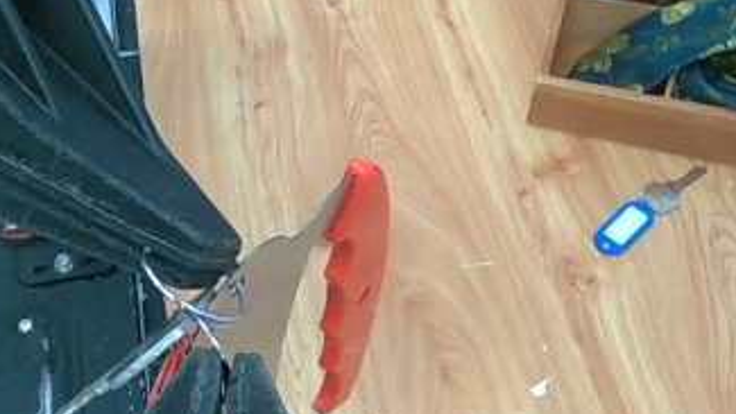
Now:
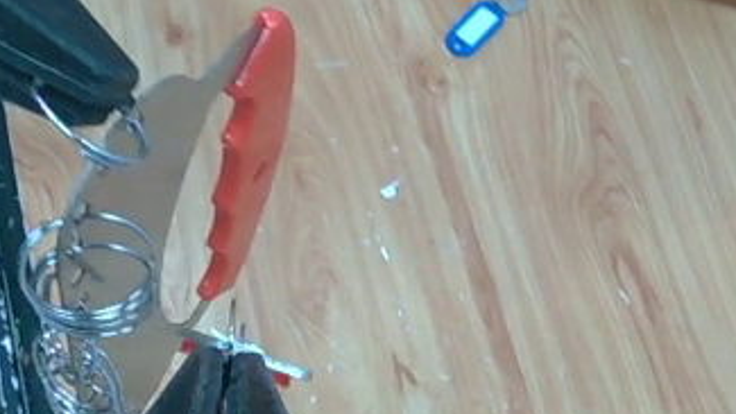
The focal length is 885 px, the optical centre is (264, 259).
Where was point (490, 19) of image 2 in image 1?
[639, 218]
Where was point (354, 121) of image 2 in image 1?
[501, 319]
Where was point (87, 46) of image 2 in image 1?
[190, 215]
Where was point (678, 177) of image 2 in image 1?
out of view
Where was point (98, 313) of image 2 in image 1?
out of view
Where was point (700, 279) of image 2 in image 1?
out of view
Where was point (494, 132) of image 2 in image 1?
[650, 330]
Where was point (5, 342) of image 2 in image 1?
out of view
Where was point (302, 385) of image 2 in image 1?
out of view
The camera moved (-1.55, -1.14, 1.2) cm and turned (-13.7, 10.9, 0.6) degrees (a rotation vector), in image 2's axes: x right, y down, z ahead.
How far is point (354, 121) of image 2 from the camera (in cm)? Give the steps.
Match in image 1: (501, 319)
Lens distortion: small
Without the rotation = (501, 319) rotated by (13.7, -10.9, -0.6) degrees = (328, 105)
Parallax in x = 328 - 354 = -26 px
Pixels from centre = 328 - 264 = 64 px
Depth = (focal length * move right - pixels from centre * move ahead) / parallax = (885 * (-1.55) - 64 * 1.2) / (-26) = (-1371.75 - 76.8) / (-26) = -1448.55 / (-26) = 55.7 cm
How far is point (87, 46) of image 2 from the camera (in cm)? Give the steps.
Match in image 1: (190, 215)
Lens distortion: small
Without the rotation = (190, 215) rotated by (13.7, -10.9, -0.6) degrees = (6, -8)
Parallax in x = 6 - 87 = -81 px
Pixels from centre = 6 - 264 = -258 px
Depth = (focal length * move right - pixels from centre * move ahead) / parallax = (885 * (-1.55) - (-258) * 1.2) / (-81) = (-1371.75 - (-309.6)) / (-81) = -1062.15 / (-81) = 13.1 cm
